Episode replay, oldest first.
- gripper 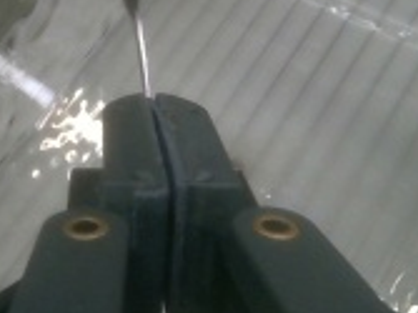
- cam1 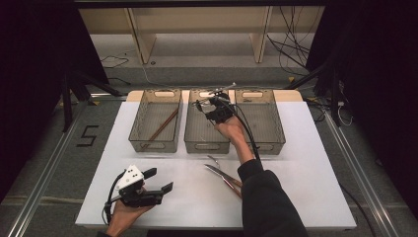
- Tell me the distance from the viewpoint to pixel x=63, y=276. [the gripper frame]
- Its depth is about 2.4 inches.
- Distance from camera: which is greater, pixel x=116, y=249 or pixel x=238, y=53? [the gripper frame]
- Pixel x=238, y=53 is further away.
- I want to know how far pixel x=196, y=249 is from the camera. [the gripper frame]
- 3.2 inches.
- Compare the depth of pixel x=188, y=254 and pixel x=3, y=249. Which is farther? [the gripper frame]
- It would be pixel x=3, y=249.
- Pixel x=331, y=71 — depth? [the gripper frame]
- Pixel x=331, y=71 sits about 8.6 inches away.
